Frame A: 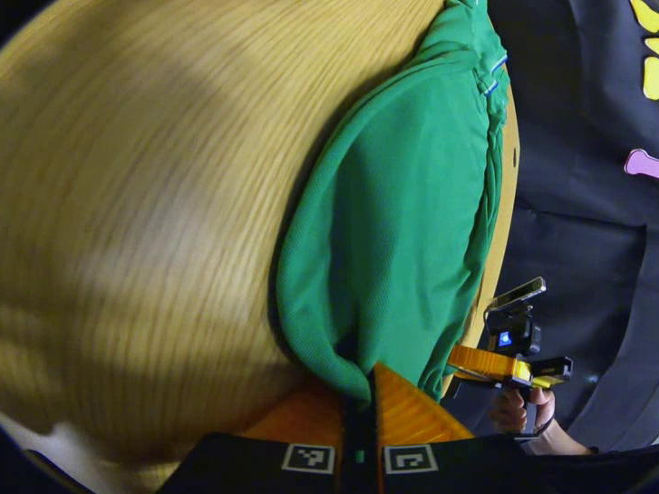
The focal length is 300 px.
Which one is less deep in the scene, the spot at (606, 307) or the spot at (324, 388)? the spot at (324, 388)
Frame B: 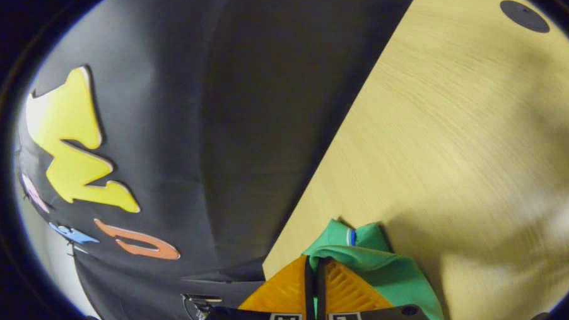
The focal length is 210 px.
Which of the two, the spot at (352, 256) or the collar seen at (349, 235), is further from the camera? the collar seen at (349, 235)
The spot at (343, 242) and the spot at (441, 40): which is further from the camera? the spot at (343, 242)
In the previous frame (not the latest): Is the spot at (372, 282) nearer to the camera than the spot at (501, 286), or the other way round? the spot at (372, 282)
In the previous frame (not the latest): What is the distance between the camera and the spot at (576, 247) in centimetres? roughly 73.7 centimeters
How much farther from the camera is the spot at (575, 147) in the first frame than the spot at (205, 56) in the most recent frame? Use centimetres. 32.3 centimeters
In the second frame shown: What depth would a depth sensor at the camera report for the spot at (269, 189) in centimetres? roughly 36.6 centimeters
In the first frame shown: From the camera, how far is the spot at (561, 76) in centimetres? roughly 33.4 centimeters
